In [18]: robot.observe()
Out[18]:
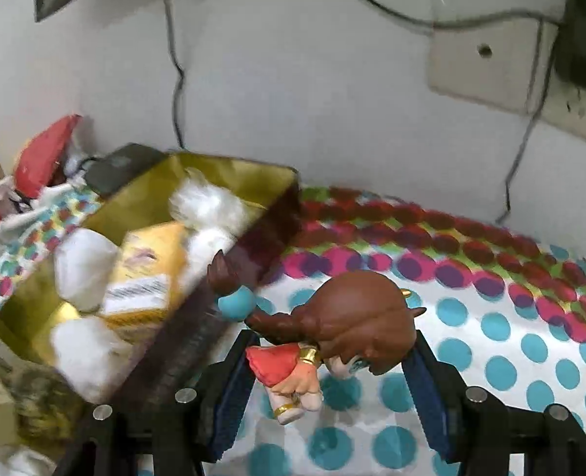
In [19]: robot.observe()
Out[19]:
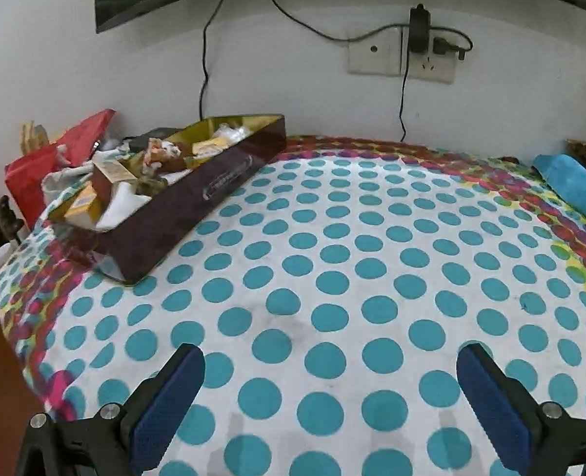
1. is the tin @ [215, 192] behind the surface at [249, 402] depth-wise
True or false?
true
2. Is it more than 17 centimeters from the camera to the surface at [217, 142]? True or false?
true
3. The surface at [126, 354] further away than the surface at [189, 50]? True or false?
false
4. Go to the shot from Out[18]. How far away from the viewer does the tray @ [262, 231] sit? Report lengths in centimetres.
Close to 20.1 centimeters.
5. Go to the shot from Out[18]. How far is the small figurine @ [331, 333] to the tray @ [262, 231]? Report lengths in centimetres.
approx 12.2 centimeters
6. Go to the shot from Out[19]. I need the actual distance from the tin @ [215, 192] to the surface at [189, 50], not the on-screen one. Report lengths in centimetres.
Somewhere around 40.7 centimeters.
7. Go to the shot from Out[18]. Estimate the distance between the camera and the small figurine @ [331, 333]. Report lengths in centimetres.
8.8 centimeters, roughly.
